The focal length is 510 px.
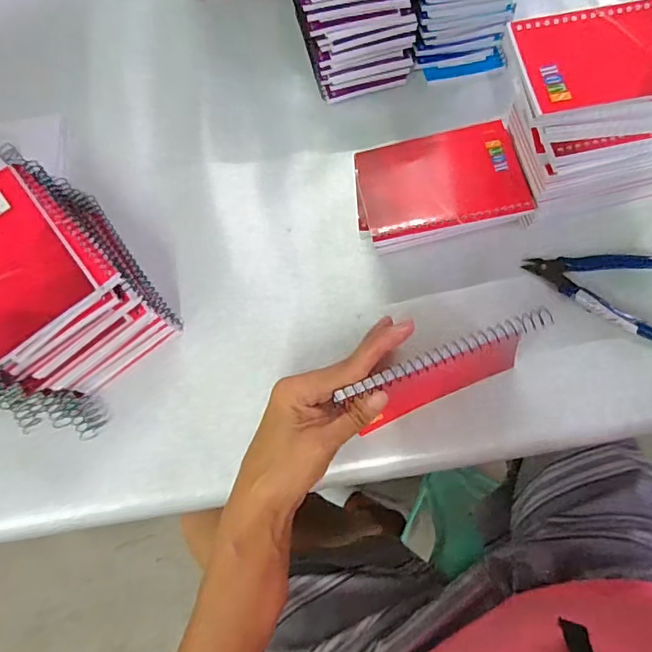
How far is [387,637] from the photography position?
492 mm

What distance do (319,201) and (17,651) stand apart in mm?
1333

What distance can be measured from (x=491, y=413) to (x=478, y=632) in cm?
19.5

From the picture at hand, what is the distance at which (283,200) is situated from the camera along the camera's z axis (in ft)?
1.527

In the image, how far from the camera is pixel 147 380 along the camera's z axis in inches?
16.97

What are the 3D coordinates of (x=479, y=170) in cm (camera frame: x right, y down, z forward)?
(12.5, -12.7, 38.8)

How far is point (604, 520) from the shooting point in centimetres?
46.9

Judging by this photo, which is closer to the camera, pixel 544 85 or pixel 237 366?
pixel 544 85

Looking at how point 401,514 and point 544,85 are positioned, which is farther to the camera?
point 401,514

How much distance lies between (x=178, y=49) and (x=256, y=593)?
1.695 ft

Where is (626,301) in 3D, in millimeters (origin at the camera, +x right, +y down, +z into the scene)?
(247, -20, 384)

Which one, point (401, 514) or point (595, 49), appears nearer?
point (595, 49)

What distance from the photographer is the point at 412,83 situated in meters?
0.474

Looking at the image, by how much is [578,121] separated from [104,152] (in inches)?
16.87

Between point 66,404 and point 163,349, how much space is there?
0.241ft

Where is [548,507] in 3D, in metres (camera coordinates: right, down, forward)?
(0.227, 0.182, 0.504)

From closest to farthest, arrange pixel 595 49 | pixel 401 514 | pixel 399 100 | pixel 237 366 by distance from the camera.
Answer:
1. pixel 595 49
2. pixel 237 366
3. pixel 399 100
4. pixel 401 514

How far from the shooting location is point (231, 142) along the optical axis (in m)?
0.500

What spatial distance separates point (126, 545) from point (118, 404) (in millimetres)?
1112

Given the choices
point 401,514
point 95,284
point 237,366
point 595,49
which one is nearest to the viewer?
point 595,49

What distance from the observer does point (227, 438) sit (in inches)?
16.45

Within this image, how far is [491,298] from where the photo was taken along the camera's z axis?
0.406 m

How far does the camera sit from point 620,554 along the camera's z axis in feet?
1.493
